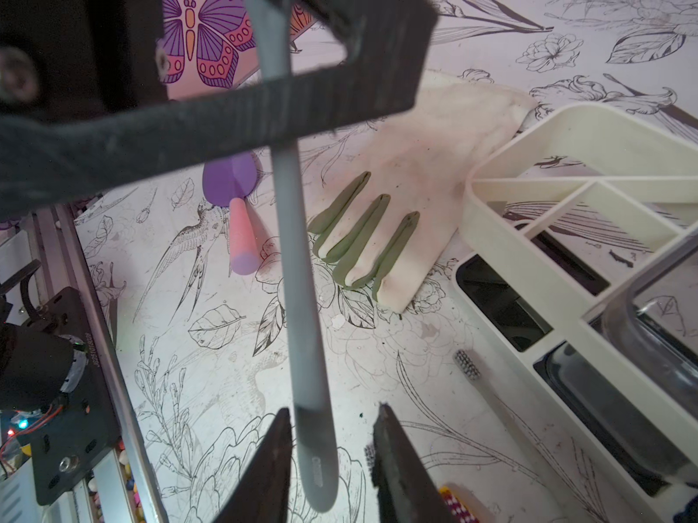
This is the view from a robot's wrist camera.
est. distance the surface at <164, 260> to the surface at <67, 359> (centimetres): 11.9
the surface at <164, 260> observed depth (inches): 12.8
